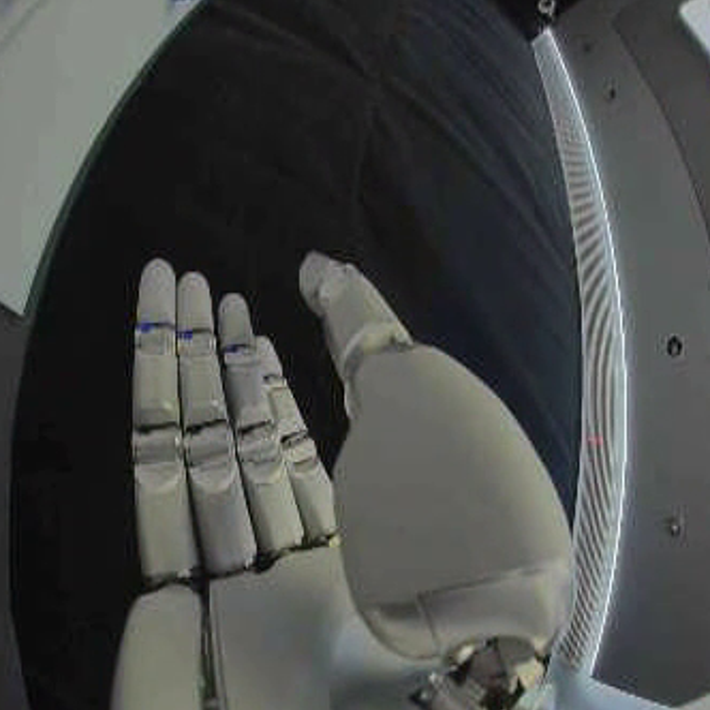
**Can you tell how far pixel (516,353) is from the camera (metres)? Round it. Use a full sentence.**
The estimated depth of pixel (516,353) from the camera is 0.94 m.

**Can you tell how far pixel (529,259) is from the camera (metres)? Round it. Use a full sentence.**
The estimated depth of pixel (529,259) from the camera is 1.08 m.

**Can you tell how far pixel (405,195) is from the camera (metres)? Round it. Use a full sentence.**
The estimated depth of pixel (405,195) from the camera is 0.74 m.

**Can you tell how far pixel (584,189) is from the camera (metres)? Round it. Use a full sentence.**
The estimated depth of pixel (584,189) from the camera is 1.52 m.

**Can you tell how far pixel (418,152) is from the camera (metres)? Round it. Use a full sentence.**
The estimated depth of pixel (418,152) from the camera is 0.79 m.

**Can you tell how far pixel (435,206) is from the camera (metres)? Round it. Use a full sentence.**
The estimated depth of pixel (435,206) from the camera is 0.80 m.

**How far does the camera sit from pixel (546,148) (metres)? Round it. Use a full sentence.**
In camera coordinates, pixel (546,148) has a depth of 1.47 m.

